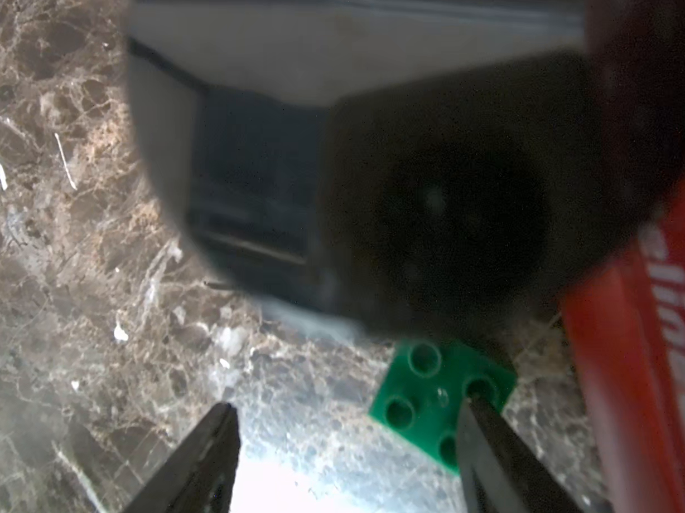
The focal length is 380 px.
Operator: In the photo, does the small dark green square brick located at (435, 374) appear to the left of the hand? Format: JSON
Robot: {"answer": false}
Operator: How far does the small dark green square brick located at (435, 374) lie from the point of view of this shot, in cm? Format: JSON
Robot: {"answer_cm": 11}
